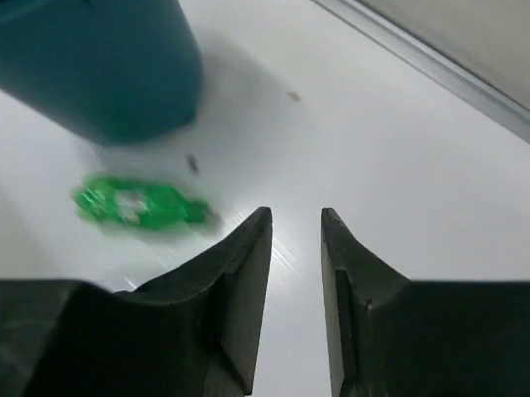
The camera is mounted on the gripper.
Teleop check — nudging the hand 37 cm forward, would it still be short of the green plastic bottle? Answer yes or no. No
What's the lateral misalignment of the round teal bin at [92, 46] relative to the jaws? Centering the tool tip on the round teal bin calls for a sideways translation of 19.0 cm to the left.
What's the approach distance from the fingertips to the round teal bin? The forward distance from the fingertips along the gripper's pointing direction to the round teal bin is 21.9 cm.
